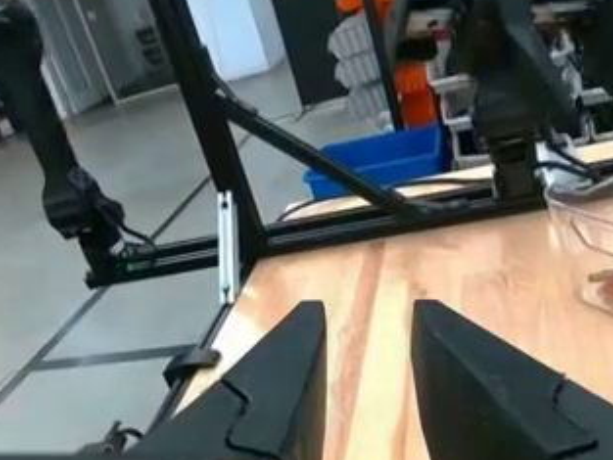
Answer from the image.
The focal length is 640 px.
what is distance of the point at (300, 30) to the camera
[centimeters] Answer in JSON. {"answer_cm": 468.2}
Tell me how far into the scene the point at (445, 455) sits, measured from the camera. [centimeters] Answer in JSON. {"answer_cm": 8.7}
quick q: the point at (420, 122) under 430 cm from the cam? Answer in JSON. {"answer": true}
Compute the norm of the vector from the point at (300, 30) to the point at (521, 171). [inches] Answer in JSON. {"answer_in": 164.7}
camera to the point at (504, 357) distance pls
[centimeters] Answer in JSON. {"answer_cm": 8.1}
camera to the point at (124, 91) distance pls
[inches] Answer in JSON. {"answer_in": 217.2}
